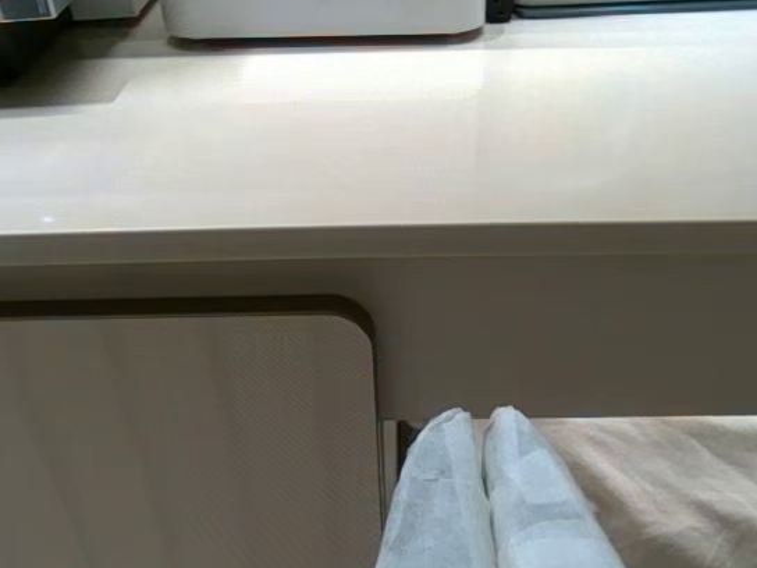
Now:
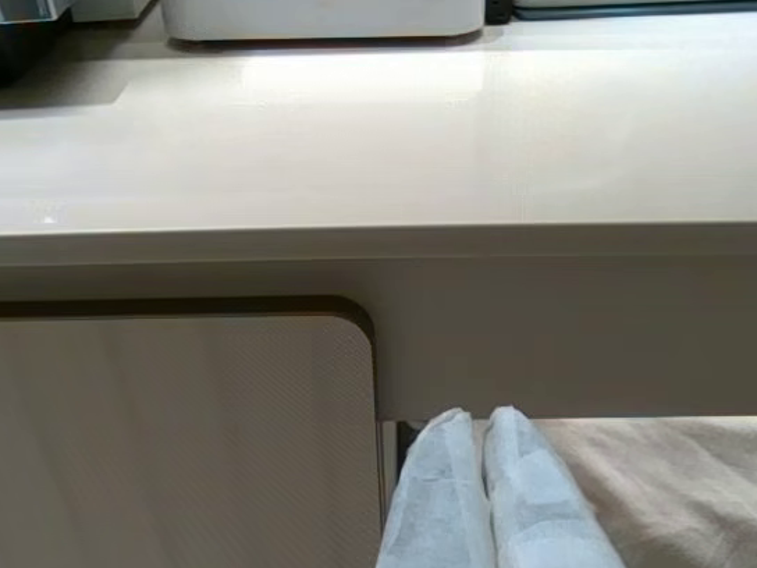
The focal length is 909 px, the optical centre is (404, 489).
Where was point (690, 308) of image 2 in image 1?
[692, 307]
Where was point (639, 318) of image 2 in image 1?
[640, 317]
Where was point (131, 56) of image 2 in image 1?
[131, 54]
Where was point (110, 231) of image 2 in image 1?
[110, 230]
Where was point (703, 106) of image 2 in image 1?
[704, 104]
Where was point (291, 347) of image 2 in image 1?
[292, 346]
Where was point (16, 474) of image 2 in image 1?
[16, 473]
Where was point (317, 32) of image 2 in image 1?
[318, 31]
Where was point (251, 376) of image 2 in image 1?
[251, 375]
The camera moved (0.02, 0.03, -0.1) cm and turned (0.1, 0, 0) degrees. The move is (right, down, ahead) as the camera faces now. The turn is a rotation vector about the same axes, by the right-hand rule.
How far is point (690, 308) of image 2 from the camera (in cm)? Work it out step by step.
Same point in image 1: (692, 307)
Lens distortion: small
Corrected for the turn = (692, 307) rotated by (-0.1, 0, 0) degrees = (692, 309)
Parallax in x = 692 − 690 = 2 px, too small to triangulate
Estimated depth ≈ 38.5 cm
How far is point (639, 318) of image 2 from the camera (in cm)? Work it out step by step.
Same point in image 1: (640, 317)
Lens distortion: small
Corrected for the turn = (640, 317) rotated by (-0.1, 0, 0) degrees = (640, 319)
Parallax in x = 640 − 639 = 1 px, too small to triangulate
Estimated depth ≈ 38.8 cm
